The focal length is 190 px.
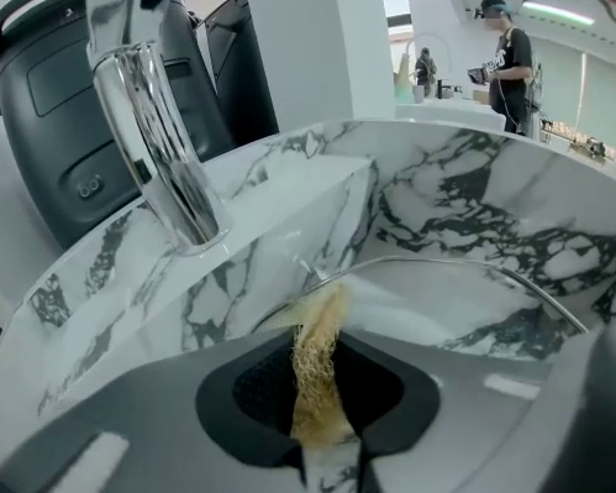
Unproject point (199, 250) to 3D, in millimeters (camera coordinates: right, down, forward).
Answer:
(-76, 3, 121)

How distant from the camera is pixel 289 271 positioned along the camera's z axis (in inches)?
6.15

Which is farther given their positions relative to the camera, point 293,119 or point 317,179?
point 293,119

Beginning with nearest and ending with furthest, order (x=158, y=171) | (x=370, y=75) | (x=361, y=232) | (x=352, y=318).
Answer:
(x=158, y=171) < (x=352, y=318) < (x=361, y=232) < (x=370, y=75)

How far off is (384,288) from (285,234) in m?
0.148

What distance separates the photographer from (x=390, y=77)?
32.5 cm

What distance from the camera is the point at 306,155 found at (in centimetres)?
22.3

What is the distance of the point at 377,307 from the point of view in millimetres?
200

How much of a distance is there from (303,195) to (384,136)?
121 mm

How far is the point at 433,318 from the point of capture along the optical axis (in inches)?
6.74

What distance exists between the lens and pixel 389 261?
0.245 metres

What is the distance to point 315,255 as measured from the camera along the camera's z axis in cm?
17.6

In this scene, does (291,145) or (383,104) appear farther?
(383,104)

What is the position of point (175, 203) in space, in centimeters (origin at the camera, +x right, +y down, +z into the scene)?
(-8.2, -2.6, 10.1)

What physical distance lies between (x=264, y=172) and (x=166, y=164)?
0.377ft

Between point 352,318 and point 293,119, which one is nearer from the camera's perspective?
point 352,318

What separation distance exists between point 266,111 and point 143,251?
647mm

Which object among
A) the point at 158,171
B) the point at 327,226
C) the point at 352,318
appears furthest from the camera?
the point at 352,318

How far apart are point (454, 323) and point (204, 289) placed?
23.1 cm

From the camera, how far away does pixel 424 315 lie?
0.177m

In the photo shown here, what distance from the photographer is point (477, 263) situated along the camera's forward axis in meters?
0.179

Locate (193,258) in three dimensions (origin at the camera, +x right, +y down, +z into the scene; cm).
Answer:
(-7.8, 0.9, 11.7)

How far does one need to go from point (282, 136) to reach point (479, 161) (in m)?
0.206
